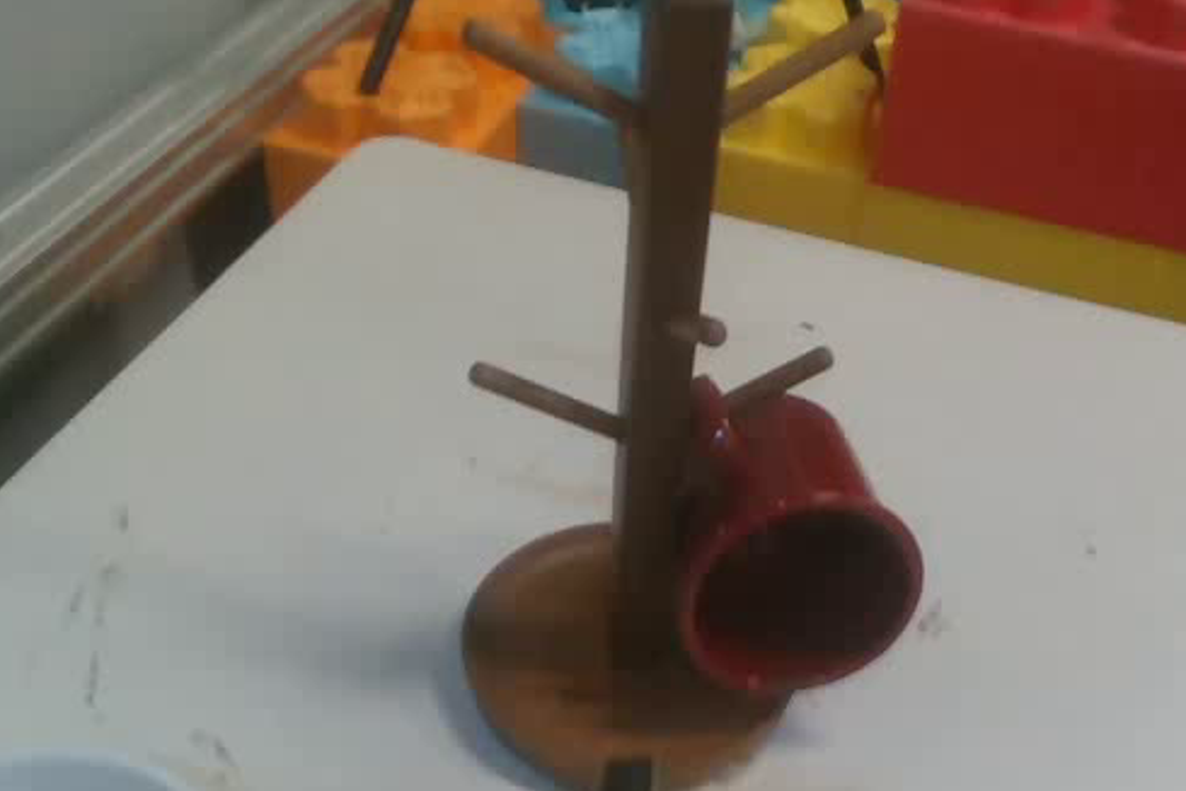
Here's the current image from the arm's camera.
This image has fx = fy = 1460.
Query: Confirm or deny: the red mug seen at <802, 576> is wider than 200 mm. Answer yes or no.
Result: No
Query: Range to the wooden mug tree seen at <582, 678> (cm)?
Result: 62.3 cm
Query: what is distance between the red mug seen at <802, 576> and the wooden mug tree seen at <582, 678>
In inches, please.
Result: 4.2 in
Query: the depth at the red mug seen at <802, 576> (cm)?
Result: 64.5 cm
